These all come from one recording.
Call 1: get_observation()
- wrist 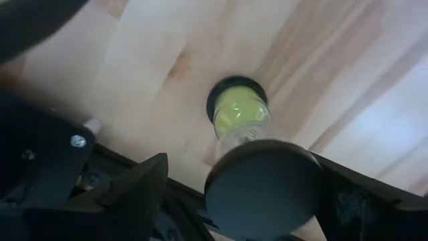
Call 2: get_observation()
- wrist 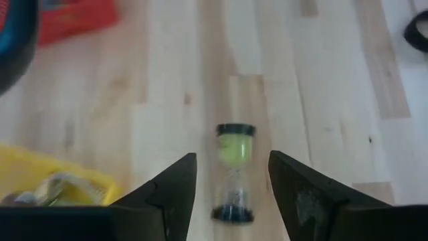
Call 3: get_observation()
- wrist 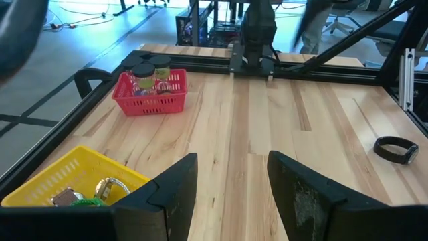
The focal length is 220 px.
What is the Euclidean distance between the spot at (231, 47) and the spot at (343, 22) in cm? 361.5 cm
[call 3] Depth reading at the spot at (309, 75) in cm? 60.3 cm
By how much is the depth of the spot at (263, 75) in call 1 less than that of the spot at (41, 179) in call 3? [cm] 13.0 cm
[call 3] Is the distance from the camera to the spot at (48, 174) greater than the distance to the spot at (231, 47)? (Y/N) N
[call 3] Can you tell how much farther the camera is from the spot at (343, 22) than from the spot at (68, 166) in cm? 311.8 cm
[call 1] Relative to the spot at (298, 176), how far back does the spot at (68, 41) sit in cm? 6.7 cm
